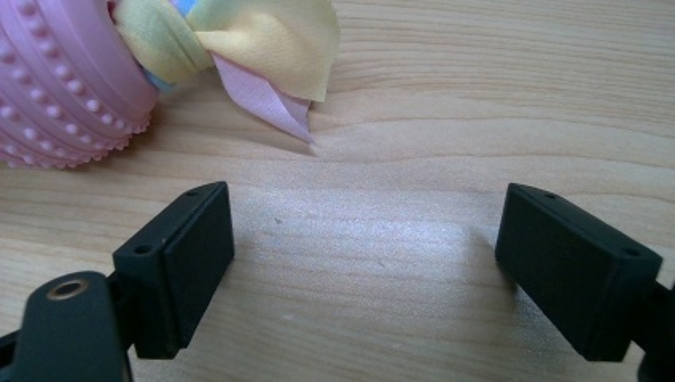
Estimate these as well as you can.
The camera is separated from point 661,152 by 11.5cm.
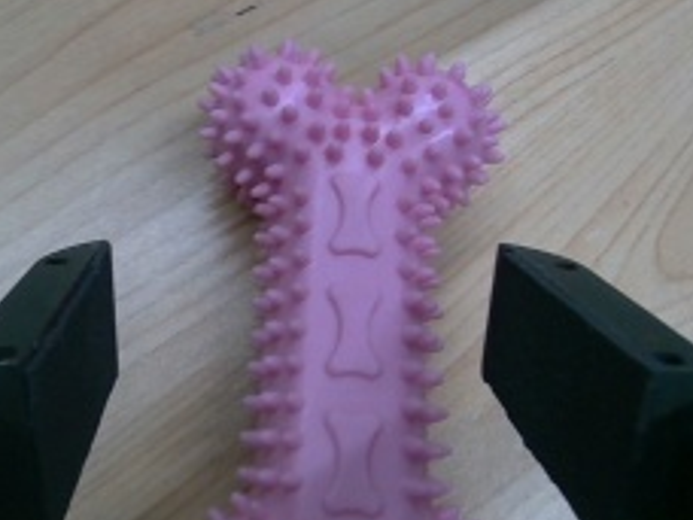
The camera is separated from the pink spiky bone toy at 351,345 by 10.8cm.
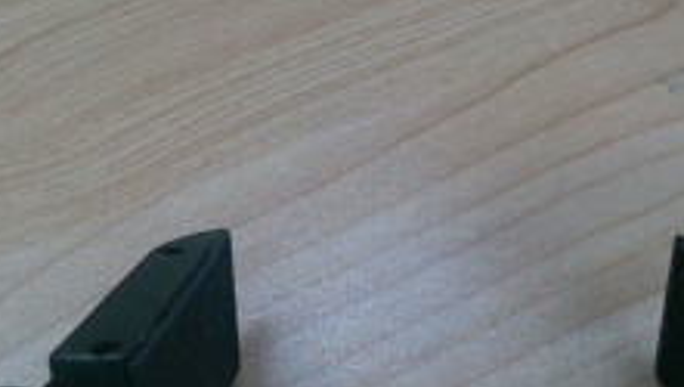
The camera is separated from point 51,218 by 12.3cm.
